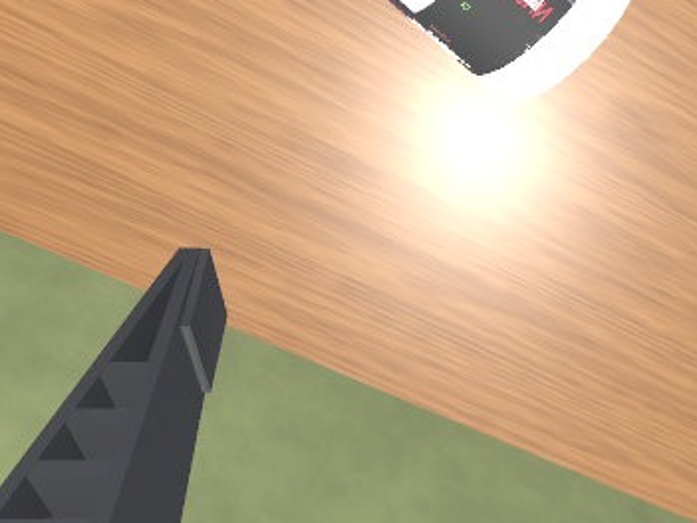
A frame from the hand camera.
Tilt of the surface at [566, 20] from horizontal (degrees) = 16 degrees
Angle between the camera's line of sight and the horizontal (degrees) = 50 degrees
